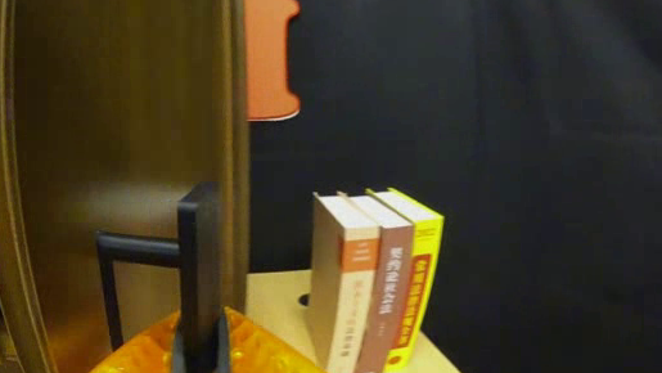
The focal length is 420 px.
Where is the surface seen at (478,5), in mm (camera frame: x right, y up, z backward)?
(446, 517, -988)

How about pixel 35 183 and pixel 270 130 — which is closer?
pixel 35 183

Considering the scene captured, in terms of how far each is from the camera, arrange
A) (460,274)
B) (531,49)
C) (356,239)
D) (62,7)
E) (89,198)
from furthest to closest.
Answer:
(460,274)
(531,49)
(356,239)
(89,198)
(62,7)

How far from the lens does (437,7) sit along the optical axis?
0.97 m

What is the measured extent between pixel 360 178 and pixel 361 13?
1.494 ft

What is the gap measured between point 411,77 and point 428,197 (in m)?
0.34

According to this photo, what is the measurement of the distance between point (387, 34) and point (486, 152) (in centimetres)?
43.7

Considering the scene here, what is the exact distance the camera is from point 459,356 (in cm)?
113.1

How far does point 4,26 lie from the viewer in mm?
82

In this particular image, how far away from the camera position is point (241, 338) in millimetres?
127

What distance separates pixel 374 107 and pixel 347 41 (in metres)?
0.19

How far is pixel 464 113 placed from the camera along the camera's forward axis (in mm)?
1050

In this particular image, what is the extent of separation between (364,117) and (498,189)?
0.43 metres

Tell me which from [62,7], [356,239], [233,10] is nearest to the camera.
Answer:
[62,7]

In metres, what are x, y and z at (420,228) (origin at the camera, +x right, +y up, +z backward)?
(0.114, -0.060, -0.504)

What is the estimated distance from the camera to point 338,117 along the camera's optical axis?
3.203 feet

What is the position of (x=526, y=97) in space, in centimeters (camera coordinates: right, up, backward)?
(50.8, 21.8, -93.7)

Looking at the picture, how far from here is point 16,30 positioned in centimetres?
8.6

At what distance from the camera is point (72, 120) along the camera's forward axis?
4.96 inches

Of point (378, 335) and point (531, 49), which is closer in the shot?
point (378, 335)

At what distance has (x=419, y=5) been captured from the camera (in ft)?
3.16

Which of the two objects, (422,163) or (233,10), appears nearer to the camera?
(233,10)

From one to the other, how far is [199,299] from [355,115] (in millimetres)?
902
